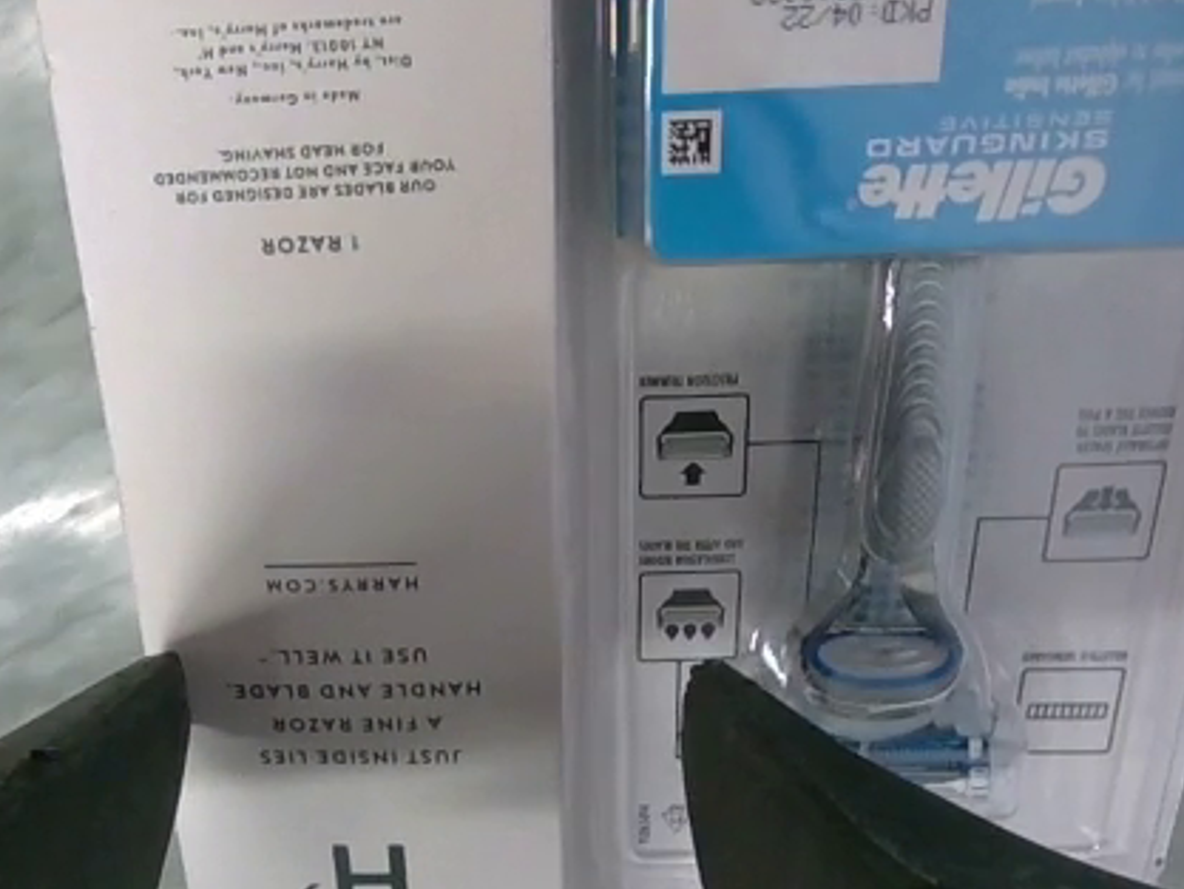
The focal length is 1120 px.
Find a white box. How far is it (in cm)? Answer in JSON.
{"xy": [310, 134], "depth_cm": 11.8}
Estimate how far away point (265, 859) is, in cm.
15.5
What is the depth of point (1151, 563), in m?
0.173
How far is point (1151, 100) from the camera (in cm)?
12.0
